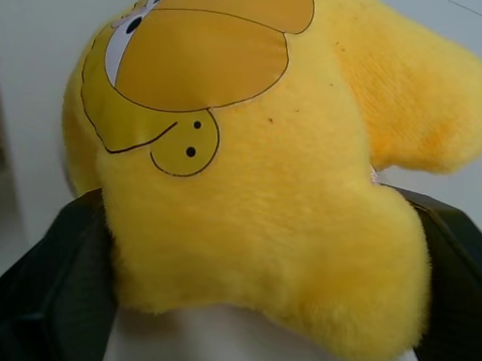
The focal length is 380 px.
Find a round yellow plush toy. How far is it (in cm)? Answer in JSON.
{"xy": [280, 170], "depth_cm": 7.4}
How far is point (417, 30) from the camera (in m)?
0.094
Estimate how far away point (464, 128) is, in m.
0.091
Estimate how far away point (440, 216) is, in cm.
7.2
